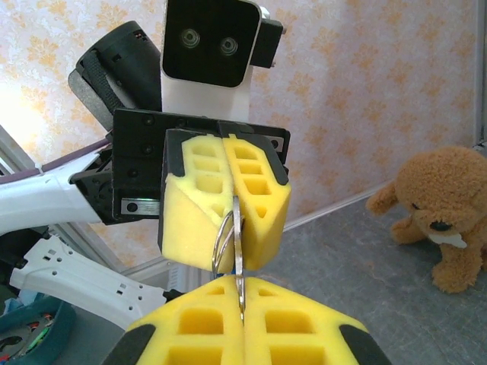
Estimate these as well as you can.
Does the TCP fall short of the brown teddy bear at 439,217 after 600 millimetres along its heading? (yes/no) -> no
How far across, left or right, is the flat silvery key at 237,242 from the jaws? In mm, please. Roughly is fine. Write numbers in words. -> three millimetres to the left
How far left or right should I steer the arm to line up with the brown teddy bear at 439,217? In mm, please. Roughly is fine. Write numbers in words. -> two hundred forty-three millimetres to the right
